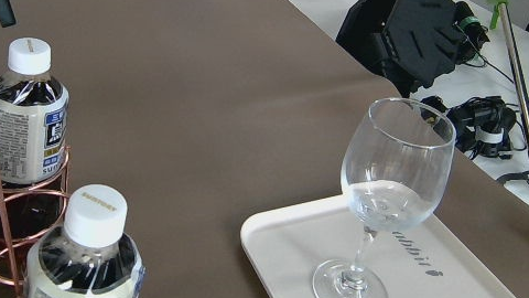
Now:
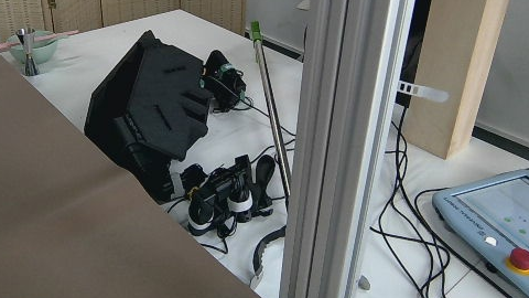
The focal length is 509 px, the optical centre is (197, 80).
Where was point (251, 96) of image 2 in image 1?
[486, 56]
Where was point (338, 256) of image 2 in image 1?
out of view
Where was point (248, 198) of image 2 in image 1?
[500, 132]
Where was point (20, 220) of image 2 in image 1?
[290, 91]
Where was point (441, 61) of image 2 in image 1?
out of view
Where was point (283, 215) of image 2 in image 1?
[521, 165]
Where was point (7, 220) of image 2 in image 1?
[279, 88]
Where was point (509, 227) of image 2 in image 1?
out of view
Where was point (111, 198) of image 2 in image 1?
[370, 95]
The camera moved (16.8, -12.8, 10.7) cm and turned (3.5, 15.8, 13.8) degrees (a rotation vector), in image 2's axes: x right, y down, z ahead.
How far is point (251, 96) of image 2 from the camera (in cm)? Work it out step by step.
Match in image 1: (486, 56)
Lens distortion: small
Without the rotation = (486, 56) rotated by (-3.5, -15.8, -13.8) degrees = (314, 43)
Parallax in x = 314 − 251 = 63 px
Pixels from centre = 314 − 197 = 117 px
Depth = (focal length × move right − pixels from centre × move ahead) ÷ parallax = (509 × 16.8 − 117 × 10.7) ÷ 63 = (8551.2 − 1251.9) ÷ 63 = 7299.3 ÷ 63 = 115.9 cm
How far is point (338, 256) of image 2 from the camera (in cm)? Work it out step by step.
Match in image 1: out of view, so can't triangulate
Depth ≈ 40.1 cm
